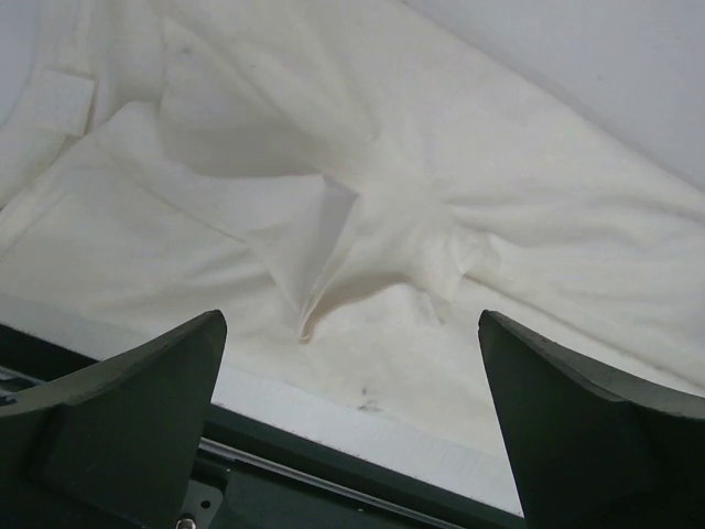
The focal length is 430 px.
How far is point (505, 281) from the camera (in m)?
0.29
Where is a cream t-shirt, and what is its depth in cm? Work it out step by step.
Location: (441, 165)
Endpoints: (288, 429), (437, 25)
Apparent span = sqrt((437 - 288)^2 + (429 - 25)^2) = 431 px
Real span: about 27.4 cm
Depth = focal length * real span / apparent span = 430 * 27.4 / 431 = 27.3 cm
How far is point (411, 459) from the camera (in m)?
0.32
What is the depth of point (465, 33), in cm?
25.1
